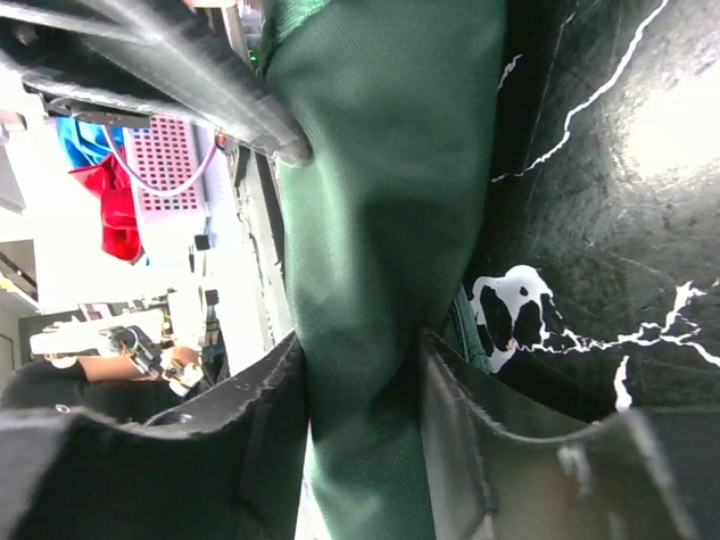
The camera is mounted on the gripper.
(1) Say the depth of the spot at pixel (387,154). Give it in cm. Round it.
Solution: About 11 cm.
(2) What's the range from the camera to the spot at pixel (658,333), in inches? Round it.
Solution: Roughly 3 in.
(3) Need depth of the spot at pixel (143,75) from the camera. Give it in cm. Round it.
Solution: The spot at pixel (143,75) sits about 9 cm away.
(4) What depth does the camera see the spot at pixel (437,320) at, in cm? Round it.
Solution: Around 13 cm.
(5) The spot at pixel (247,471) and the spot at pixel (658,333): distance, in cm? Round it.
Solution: I get 7 cm.
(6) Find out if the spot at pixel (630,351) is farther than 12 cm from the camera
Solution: no
